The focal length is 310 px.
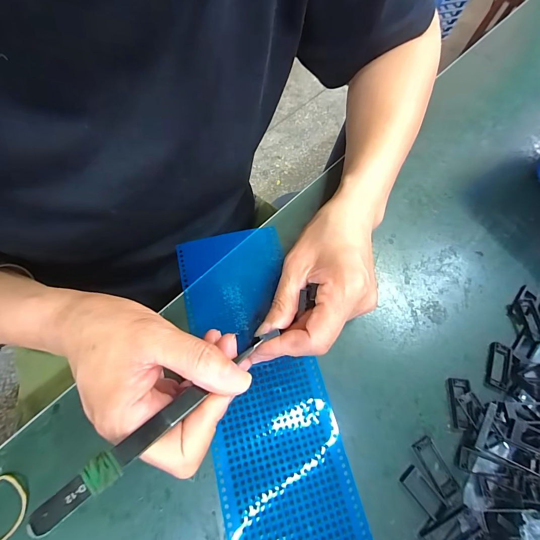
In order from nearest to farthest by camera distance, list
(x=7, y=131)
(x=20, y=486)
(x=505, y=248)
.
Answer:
1. (x=7, y=131)
2. (x=20, y=486)
3. (x=505, y=248)

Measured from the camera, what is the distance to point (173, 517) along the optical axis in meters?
0.192

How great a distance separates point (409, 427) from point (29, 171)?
0.981 ft

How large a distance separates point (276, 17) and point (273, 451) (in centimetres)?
30.7

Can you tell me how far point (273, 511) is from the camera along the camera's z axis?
0.198 m

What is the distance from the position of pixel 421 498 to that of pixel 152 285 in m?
0.299

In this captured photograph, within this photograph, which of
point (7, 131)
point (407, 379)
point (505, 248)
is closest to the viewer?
point (7, 131)

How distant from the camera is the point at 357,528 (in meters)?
0.199

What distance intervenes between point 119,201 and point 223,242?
8.8 cm

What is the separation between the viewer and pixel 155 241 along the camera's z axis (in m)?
0.289

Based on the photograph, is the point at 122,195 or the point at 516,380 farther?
the point at 516,380

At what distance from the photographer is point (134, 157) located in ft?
0.667

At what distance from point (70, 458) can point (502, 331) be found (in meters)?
0.340

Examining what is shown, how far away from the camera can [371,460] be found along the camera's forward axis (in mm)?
216

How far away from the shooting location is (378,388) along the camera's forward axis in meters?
0.236

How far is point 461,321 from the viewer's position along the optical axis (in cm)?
26.4

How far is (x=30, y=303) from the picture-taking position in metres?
0.186

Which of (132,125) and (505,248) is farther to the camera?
(505,248)

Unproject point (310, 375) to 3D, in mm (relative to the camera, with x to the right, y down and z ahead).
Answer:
(31, 80, 233)

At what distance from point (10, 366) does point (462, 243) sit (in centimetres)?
115.1

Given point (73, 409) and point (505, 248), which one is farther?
point (505, 248)

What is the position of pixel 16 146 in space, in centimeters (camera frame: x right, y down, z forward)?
(-13.3, -6.5, 16.0)

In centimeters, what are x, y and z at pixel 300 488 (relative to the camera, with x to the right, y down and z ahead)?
(2.0, 14.7, 20.5)
